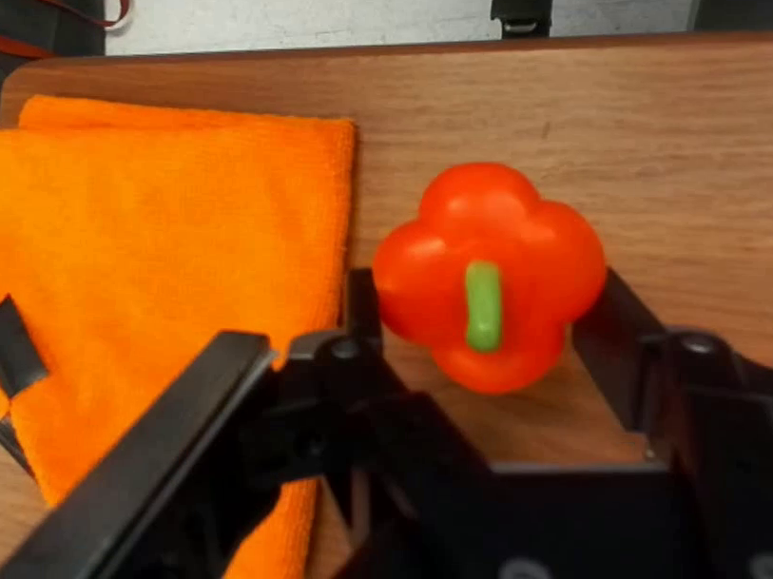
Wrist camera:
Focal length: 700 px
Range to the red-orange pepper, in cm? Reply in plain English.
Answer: Close to 14.1 centimetres.
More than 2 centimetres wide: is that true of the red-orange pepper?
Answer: Yes.
